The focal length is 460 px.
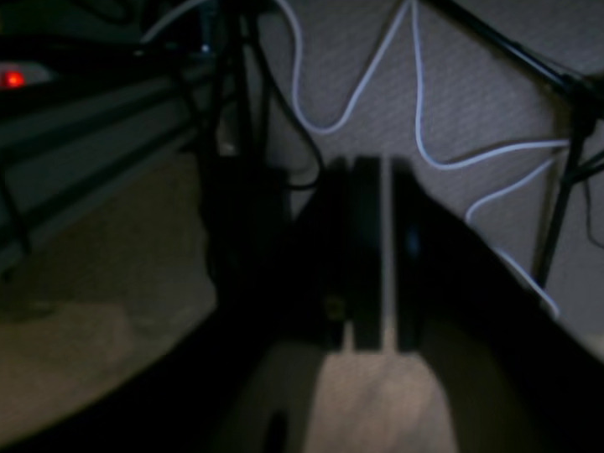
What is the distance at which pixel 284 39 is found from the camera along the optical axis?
0.53 m

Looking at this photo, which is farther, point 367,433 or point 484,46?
point 367,433

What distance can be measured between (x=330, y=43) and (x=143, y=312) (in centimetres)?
43.9

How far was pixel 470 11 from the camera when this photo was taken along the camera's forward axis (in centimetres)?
49.7

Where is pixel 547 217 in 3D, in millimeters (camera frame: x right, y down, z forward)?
(330, -12, 574)

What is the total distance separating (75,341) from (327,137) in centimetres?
46.0

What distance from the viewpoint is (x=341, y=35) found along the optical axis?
1.723 ft

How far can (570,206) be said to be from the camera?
55.4 centimetres

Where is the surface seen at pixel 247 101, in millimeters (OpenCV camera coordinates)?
(-61, -148, 562)

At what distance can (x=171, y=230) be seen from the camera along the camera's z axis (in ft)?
2.06

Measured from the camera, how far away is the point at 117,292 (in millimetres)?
671

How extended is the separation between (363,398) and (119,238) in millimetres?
419

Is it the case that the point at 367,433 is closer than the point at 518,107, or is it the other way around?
the point at 518,107

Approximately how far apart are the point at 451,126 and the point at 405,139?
6.0cm

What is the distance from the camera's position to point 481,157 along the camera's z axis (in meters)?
0.56

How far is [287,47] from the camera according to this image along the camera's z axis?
0.54m
